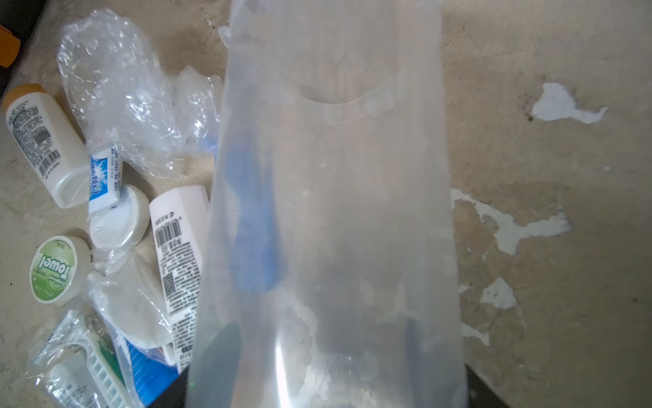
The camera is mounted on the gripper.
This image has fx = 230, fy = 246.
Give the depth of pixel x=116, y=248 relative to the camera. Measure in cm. 16.0
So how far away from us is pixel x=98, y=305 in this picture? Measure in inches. 4.9
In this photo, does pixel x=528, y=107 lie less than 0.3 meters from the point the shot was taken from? Yes.
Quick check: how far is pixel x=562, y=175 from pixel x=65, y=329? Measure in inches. 13.0
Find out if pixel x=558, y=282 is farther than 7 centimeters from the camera Yes.
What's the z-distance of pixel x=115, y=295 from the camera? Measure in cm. 12.6
